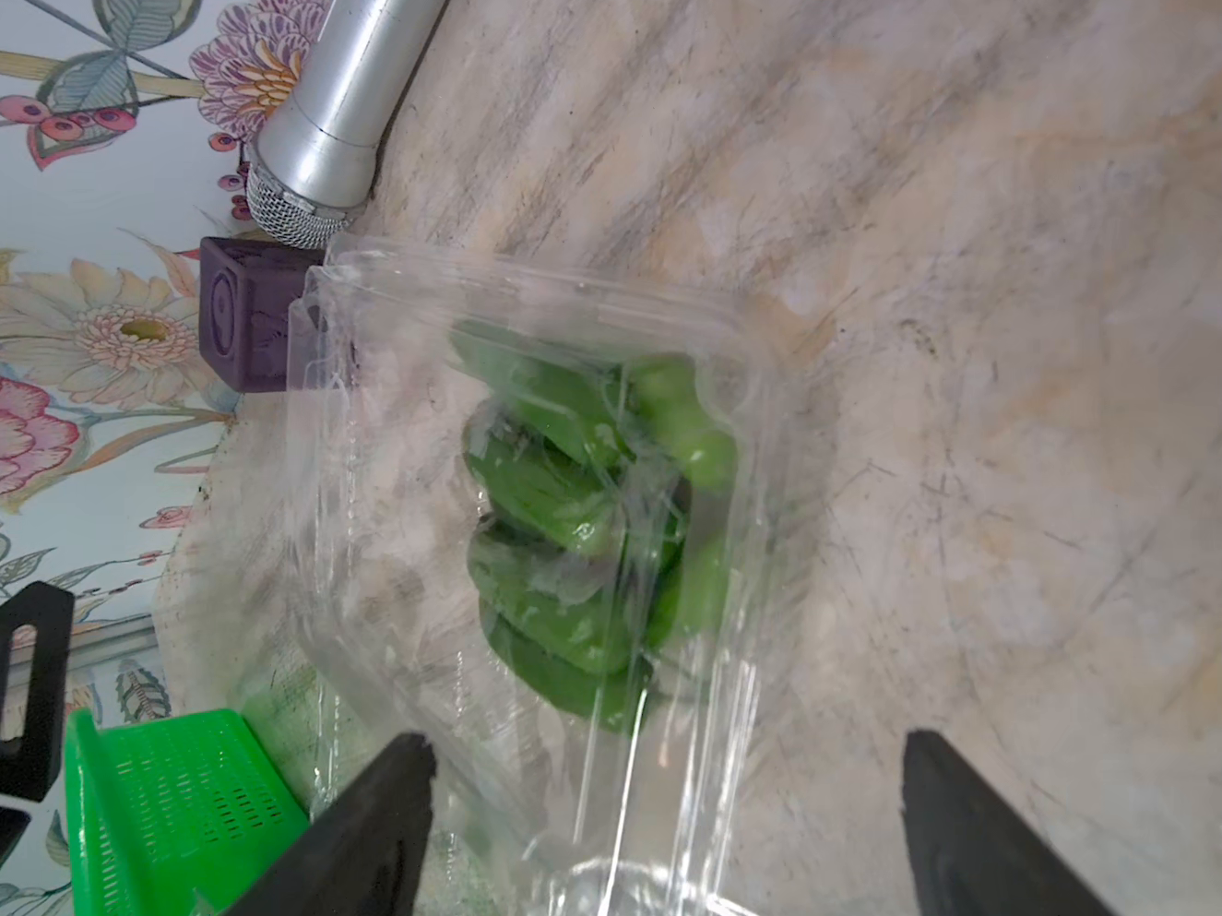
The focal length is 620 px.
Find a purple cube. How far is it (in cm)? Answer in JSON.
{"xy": [252, 274], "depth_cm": 27.0}
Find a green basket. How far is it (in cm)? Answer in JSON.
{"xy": [184, 815], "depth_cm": 37.6}
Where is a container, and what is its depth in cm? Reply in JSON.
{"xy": [541, 524], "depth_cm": 17.9}
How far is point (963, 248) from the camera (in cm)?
13.5
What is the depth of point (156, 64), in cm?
24.1
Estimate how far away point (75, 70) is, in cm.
23.2
